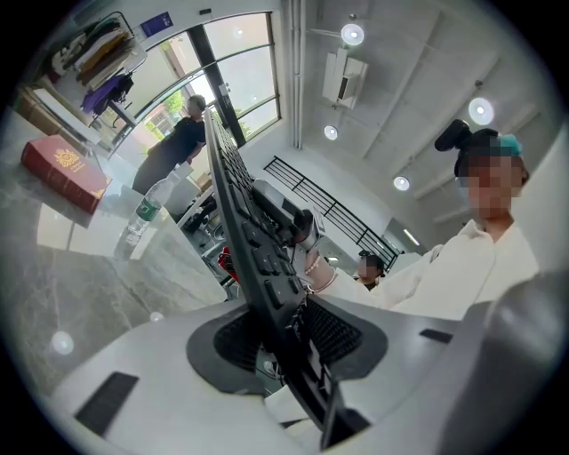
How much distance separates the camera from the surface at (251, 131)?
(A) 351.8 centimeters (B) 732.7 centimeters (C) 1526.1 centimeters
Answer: (A) 351.8 centimeters
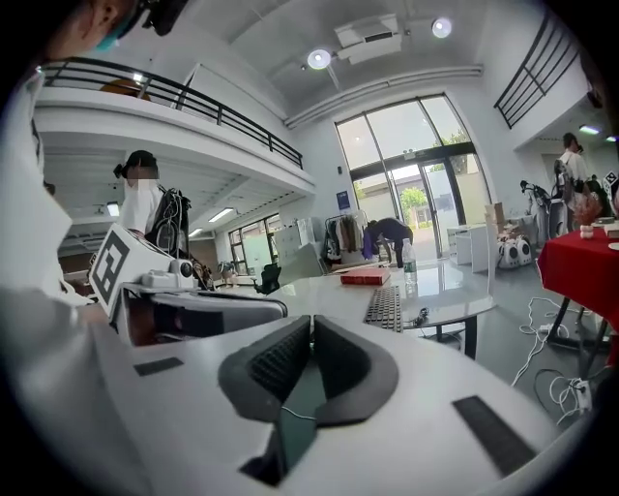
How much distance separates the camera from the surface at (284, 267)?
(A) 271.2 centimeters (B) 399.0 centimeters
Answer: (B) 399.0 centimeters
